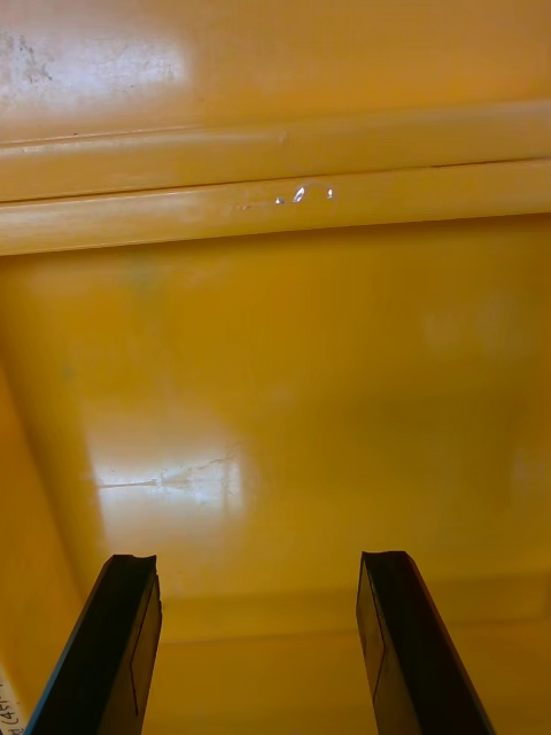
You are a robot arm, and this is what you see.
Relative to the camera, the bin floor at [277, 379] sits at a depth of 9 in.
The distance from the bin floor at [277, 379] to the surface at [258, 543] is 4 in.
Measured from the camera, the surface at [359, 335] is 9 in away.
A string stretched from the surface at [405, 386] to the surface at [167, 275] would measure 5 in.
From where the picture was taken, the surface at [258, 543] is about 11 in away.
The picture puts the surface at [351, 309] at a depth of 8 in.
